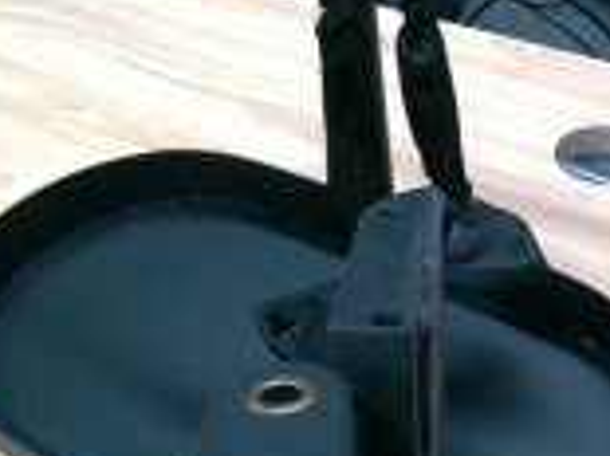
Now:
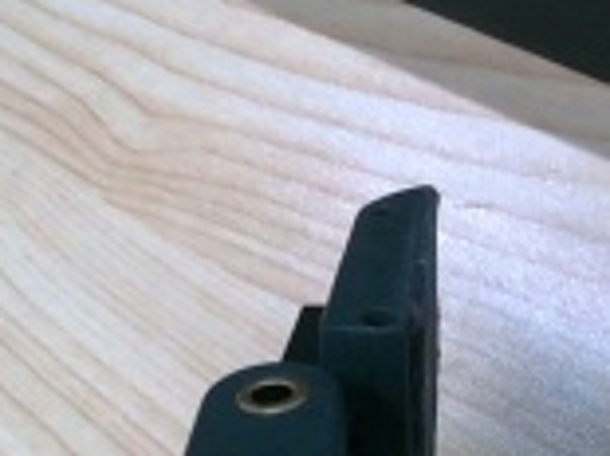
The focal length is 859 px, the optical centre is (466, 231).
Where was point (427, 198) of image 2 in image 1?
on the gripper
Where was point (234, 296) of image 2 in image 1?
out of view
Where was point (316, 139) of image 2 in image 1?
out of view
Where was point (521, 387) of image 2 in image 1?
out of view
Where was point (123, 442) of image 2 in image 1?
out of view
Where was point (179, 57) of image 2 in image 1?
out of view
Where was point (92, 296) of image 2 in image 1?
out of view
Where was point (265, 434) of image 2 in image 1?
on the gripper
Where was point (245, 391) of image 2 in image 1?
on the gripper
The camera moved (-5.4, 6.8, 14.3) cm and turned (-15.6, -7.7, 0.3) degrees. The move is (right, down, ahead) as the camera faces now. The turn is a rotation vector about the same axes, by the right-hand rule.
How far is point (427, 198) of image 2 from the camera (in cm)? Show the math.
Match in image 1: it moves with the camera, so can't triangulate
Depth ≈ 10.0 cm
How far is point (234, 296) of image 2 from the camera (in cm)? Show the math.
Match in image 1: out of view, so can't triangulate
Depth ≈ 13.7 cm
